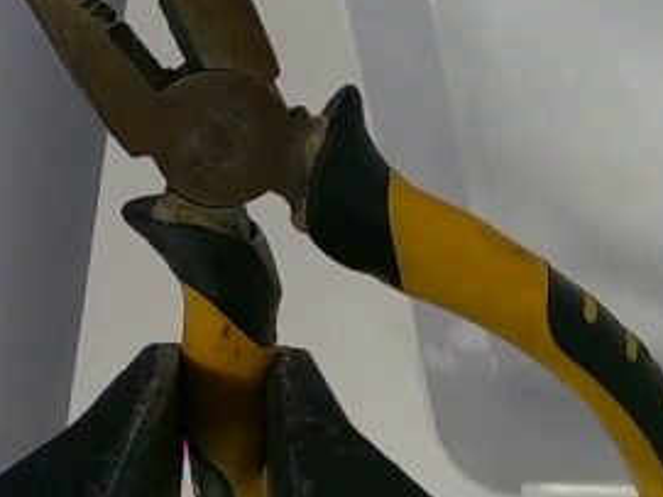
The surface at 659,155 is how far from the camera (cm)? 23 centimeters.
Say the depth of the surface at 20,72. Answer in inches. The camera is 13 inches from the surface at 20,72.
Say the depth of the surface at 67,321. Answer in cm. The camera is 38 centimeters from the surface at 67,321.
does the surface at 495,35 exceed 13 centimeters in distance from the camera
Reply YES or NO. YES.
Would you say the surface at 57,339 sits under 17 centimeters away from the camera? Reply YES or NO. NO.
